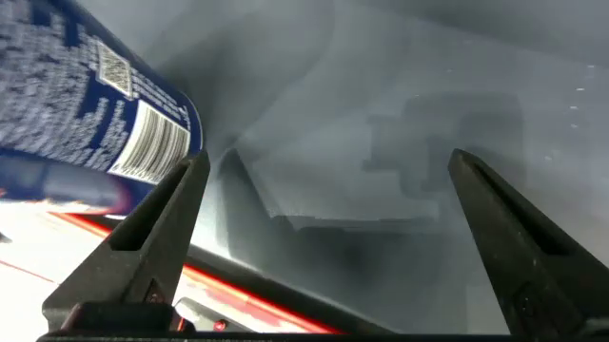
which is deeper point column 426, row 160 or point column 186, row 202
Answer:
point column 426, row 160
which is deeper point column 150, row 83 or point column 534, row 16
Answer:
point column 534, row 16
Estimate how far from the lens point column 417, row 317 is. Roughly is fine.
Answer:
approximately 13 centimeters
Guess how far point column 389, row 242 is from the lens. Roughly is fine.
Answer:
approximately 14 centimeters
Let me know the depth of point column 410, row 145. Roughly is fine.
Answer:
approximately 14 centimeters
